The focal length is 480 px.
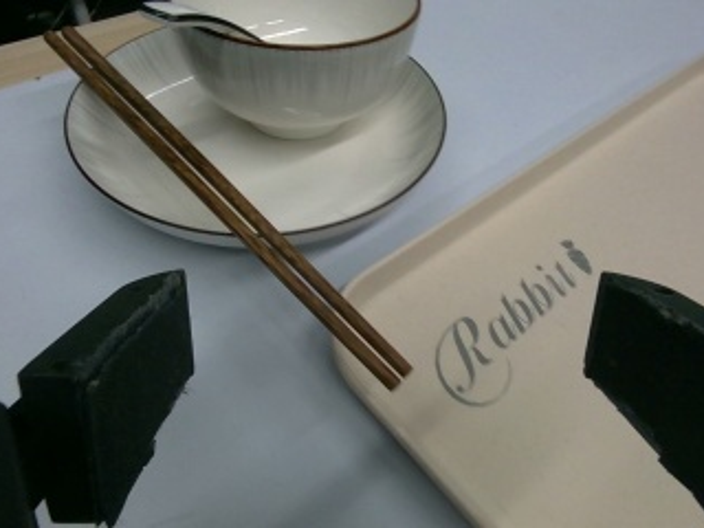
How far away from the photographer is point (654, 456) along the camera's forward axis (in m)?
0.169

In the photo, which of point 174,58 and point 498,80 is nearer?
point 174,58

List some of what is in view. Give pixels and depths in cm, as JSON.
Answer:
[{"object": "tray", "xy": [652, 199], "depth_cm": 25.5}, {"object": "saucer", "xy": [117, 148], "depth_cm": 23.0}, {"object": "bowl", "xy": [311, 60], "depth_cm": 18.6}]

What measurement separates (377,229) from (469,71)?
0.549 feet

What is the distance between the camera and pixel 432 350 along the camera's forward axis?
0.619ft

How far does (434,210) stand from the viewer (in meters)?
0.239

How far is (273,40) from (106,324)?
22.7 centimetres

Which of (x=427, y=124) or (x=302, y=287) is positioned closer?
(x=302, y=287)

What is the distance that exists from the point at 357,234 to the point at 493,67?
0.191m

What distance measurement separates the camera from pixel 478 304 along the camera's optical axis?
0.204 m

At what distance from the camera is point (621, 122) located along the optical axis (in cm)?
29.2

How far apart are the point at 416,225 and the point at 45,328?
164mm

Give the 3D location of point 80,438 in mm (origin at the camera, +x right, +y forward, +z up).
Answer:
(-35, 61, -23)

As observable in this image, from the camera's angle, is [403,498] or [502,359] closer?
[403,498]

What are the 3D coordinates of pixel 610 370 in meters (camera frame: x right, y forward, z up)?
(0.049, 0.090, -0.020)

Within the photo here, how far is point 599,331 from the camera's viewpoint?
93 millimetres

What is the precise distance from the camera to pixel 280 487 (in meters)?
0.155

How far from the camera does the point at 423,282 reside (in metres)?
0.209
